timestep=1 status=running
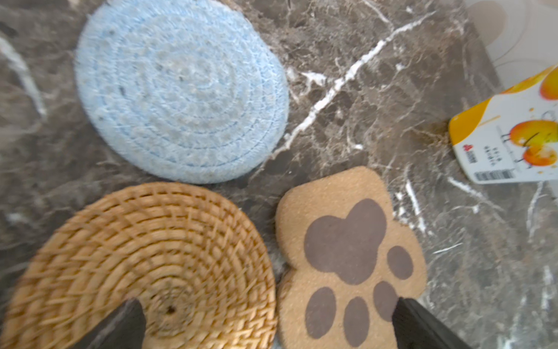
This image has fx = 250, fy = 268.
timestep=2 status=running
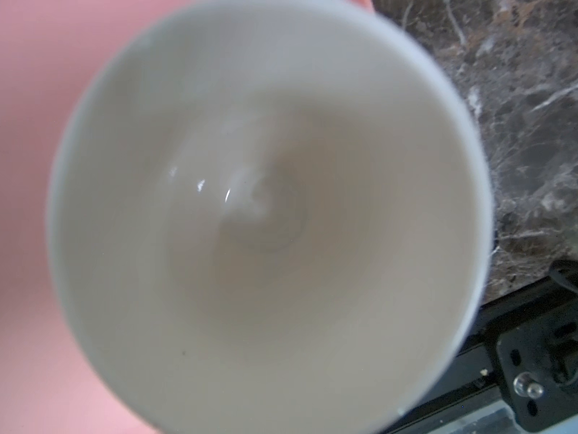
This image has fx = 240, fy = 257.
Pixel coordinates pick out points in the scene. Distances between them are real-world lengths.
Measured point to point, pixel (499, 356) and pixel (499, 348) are 0.004 metres apart.
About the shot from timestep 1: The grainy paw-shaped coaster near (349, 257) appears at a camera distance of 0.158 metres.
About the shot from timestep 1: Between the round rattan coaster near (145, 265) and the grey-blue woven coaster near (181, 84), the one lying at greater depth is the grey-blue woven coaster.
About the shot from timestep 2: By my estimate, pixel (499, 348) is 0.162 metres from the camera.
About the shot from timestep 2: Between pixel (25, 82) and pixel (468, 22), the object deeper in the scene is pixel (468, 22).
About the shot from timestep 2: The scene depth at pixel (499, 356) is 0.162 metres.
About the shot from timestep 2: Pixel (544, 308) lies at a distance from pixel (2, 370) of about 0.340 metres.
